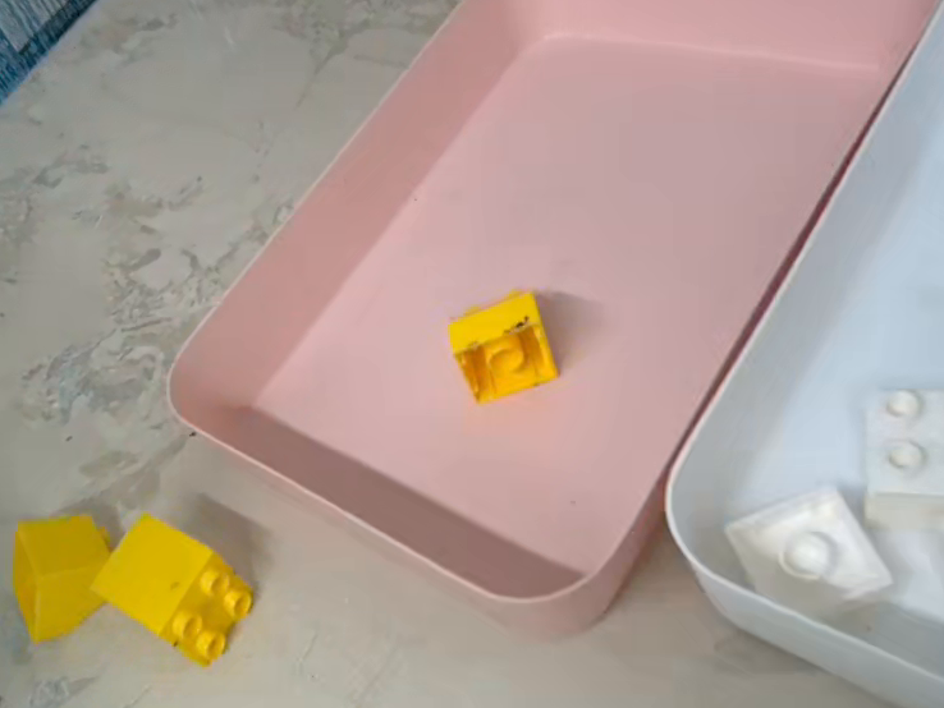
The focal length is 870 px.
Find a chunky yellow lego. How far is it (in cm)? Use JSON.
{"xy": [169, 579], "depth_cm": 29.2}
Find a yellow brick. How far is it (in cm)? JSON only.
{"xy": [502, 339], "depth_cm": 29.7}
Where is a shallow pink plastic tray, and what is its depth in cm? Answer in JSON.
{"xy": [604, 147], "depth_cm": 36.6}
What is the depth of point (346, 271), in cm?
37.8
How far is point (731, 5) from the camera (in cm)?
35.6
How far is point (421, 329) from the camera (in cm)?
34.9
